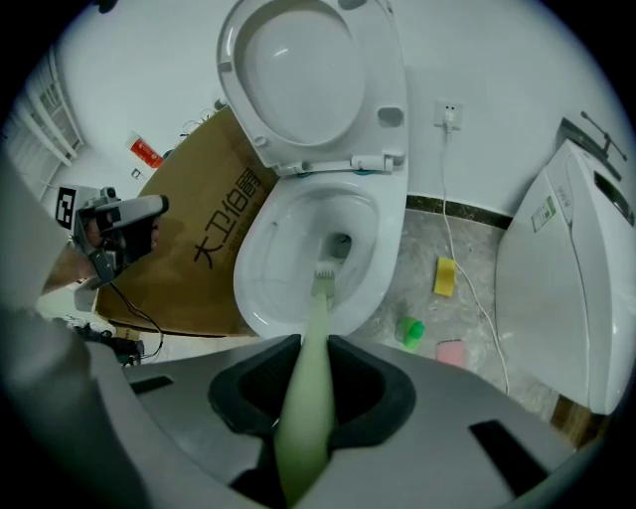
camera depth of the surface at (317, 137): 27 cm
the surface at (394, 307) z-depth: 51 cm
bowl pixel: (261, 267)
